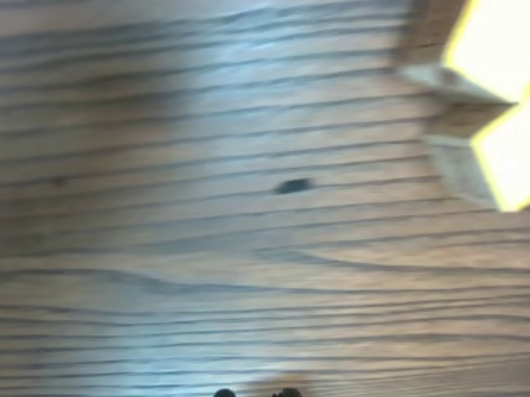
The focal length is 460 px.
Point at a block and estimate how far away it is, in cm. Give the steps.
Position in the image: (505, 147)
Opposite edges: (494, 103), (521, 209)
Span in pixels = √((521 - 494)² + (209 - 103)²) = 109 px
Actual span ≈ 3.5 cm
Depth = focal length · actual span / span in pixels = 460 · 3.5 / 109 = 14.8 cm
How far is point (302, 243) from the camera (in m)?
0.17
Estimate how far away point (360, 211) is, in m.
0.17
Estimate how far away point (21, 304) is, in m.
0.16
